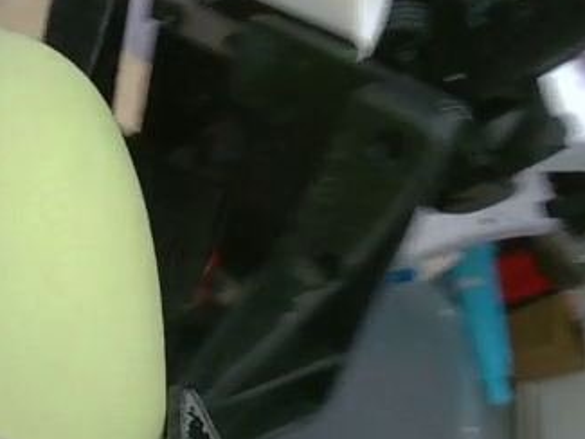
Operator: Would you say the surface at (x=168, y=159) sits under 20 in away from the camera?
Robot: yep
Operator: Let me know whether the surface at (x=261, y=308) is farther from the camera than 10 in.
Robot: nope
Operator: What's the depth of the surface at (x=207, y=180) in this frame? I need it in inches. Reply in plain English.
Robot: In camera coordinates, the surface at (x=207, y=180) has a depth of 8.7 in.
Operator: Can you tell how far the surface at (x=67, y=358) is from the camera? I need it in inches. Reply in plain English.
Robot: From the viewpoint of this photo, the surface at (x=67, y=358) is 3.8 in away.
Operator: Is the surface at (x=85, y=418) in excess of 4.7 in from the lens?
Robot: nope
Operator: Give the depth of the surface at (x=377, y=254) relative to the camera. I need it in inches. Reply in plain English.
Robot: The surface at (x=377, y=254) appears at a camera distance of 7.5 in.
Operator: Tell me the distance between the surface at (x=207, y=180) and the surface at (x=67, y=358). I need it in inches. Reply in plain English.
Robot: In the real scene, the surface at (x=207, y=180) and the surface at (x=67, y=358) are separated by 5.0 in, point to point.
